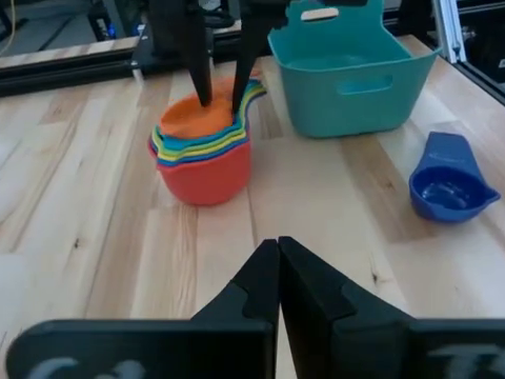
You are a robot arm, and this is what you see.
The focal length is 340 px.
Express the blue cup's location in a fingertip-centered frame whose axes match the camera (x forward, y right, z down). Units: centimeters.

(14.6, 14.5, -2.0)

